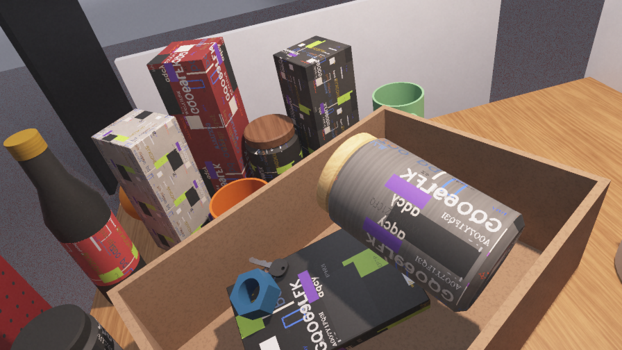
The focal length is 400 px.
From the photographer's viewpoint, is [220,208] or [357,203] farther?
[220,208]

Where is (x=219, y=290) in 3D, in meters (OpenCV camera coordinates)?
(-0.101, 0.127, 0.439)

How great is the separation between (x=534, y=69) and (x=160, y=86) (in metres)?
2.629

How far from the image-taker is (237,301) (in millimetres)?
368

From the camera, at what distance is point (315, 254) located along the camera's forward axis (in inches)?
15.49

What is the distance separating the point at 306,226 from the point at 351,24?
22.65 inches

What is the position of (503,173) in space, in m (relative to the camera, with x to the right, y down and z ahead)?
(0.207, -0.002, 0.431)

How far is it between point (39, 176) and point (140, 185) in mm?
100

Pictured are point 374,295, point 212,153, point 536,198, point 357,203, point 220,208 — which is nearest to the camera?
point 357,203

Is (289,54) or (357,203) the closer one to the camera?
(357,203)

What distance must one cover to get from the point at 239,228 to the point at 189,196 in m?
0.109

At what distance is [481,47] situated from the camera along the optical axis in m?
1.001

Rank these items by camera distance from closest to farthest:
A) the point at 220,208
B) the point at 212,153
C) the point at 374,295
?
the point at 374,295
the point at 220,208
the point at 212,153

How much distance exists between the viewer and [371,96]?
101.8 centimetres

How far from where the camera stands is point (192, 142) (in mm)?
540

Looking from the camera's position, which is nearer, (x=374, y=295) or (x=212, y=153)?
(x=374, y=295)

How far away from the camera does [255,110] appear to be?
0.976m

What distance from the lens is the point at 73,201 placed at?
0.410 m

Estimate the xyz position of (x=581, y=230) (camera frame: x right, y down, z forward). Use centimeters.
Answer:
(23.7, 4.9, 35.2)

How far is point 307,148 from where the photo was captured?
1.911 ft

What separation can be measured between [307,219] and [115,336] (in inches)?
10.20

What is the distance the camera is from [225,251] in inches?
16.68

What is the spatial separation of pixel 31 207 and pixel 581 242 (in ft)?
8.636
